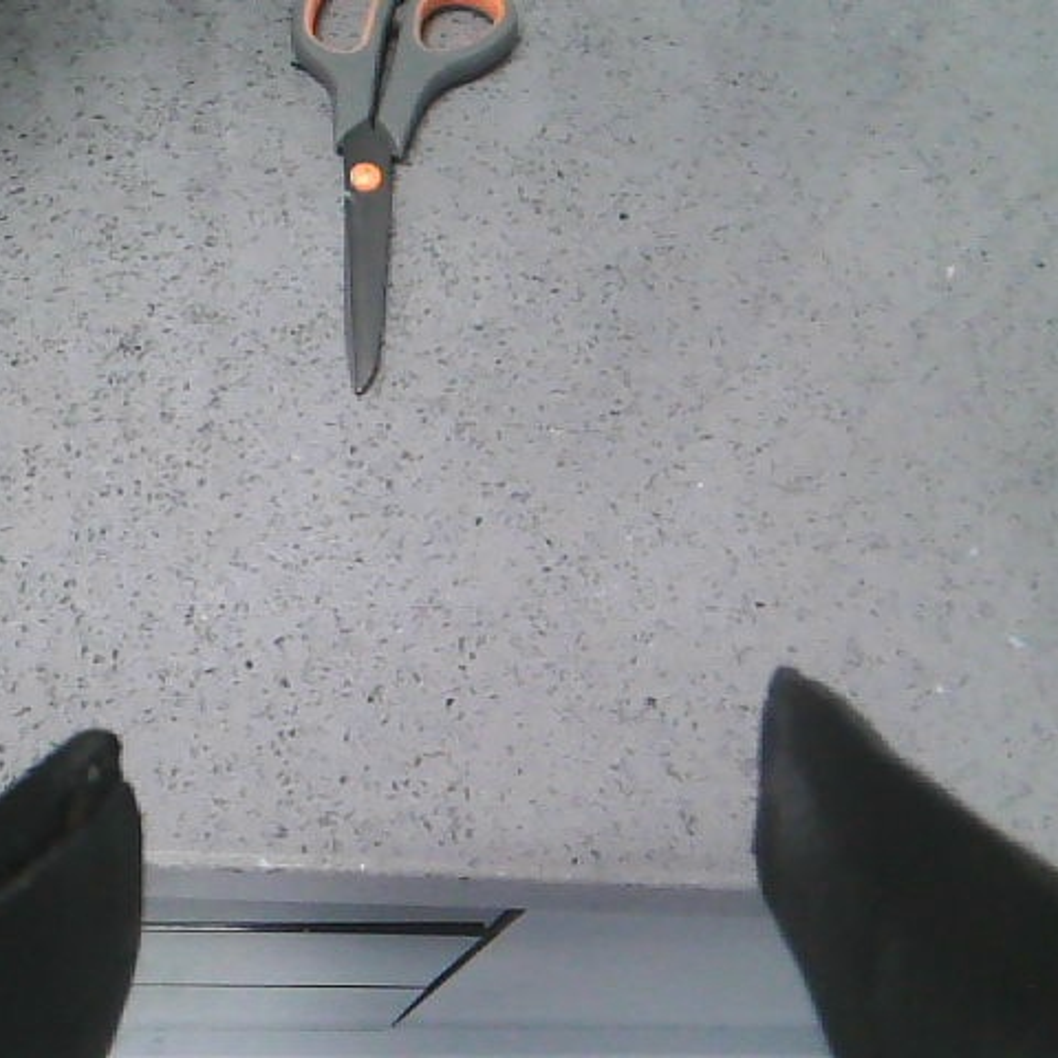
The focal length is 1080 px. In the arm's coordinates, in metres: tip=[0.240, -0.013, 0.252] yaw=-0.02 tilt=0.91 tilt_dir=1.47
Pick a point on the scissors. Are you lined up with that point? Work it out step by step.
Scissors: at (378, 166)
Where the gripper would land if lowered vertically: (393, 994)
Offset right in the image ~ -0.009 m
Offset up in the image ~ 0.248 m
Image right, in the arm's axes = (cos(yaw), sin(yaw)) = (cos(-0.02), sin(-0.02)) = (1.000, -0.020)
Image up, in the arm's axes = (-sin(yaw), cos(yaw)) = (0.020, 1.000)
Move = offset right * image right + offset up * image up = -0.009 * (1.000, -0.020) + 0.248 * (0.020, 1.000) = (-0.004, 0.248) m
Target = tip + move = (0.240, -0.013) + (-0.004, 0.248) = (0.236, 0.235) m
Length of the move = sqrt((-0.004)**2 + 0.248**2) = 0.248 m
Lined up (within 0.02 m)? 0.248 >= 0.02, so no
